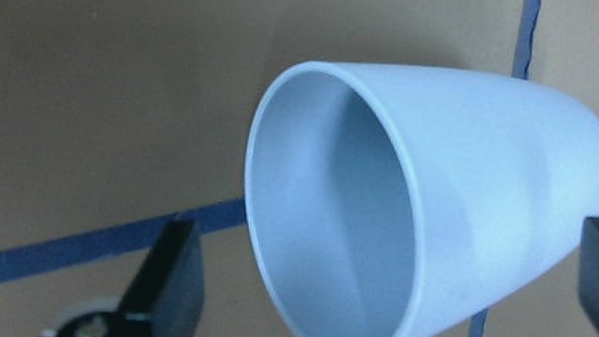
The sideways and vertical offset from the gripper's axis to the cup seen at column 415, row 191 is 0.00 meters right and 0.02 meters up.
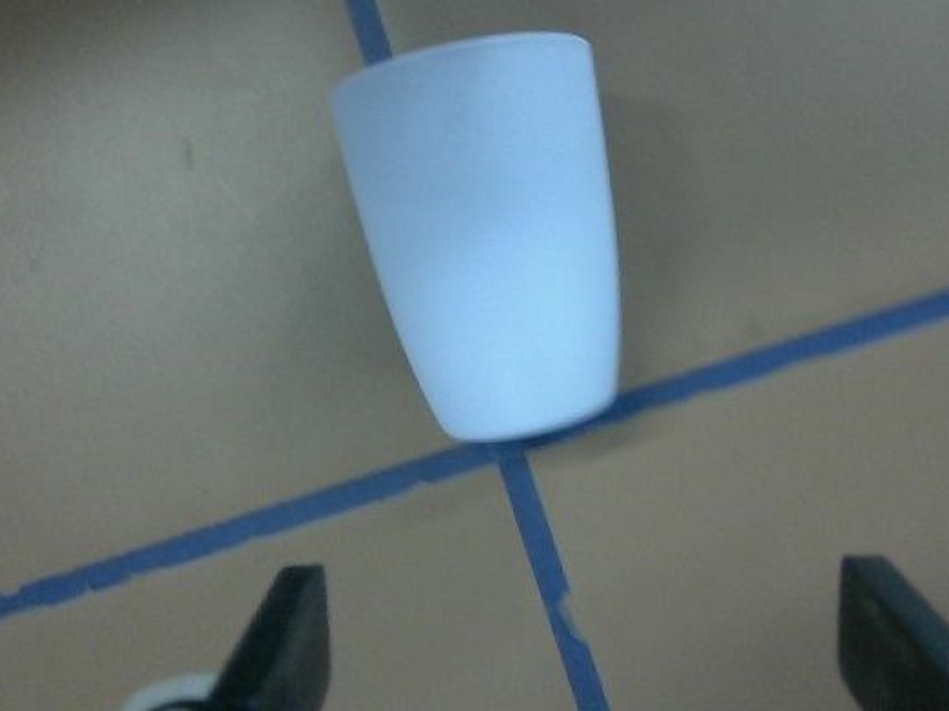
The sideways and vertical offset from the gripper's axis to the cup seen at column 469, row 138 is 0.02 meters left and 0.09 meters up.
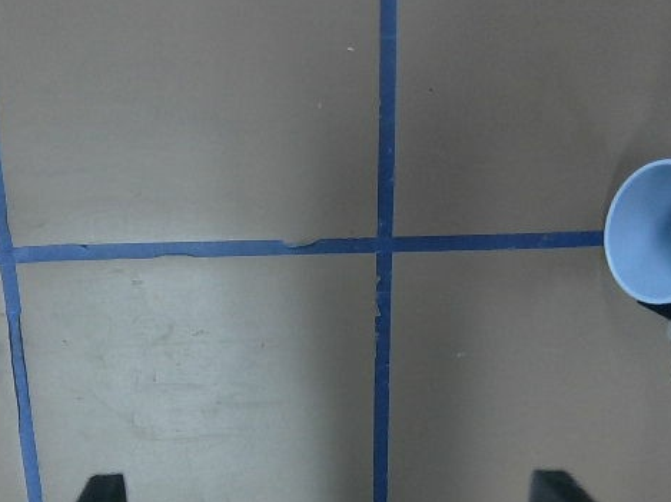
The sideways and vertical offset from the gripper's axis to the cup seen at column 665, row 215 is 0.21 meters right and 0.05 meters up.
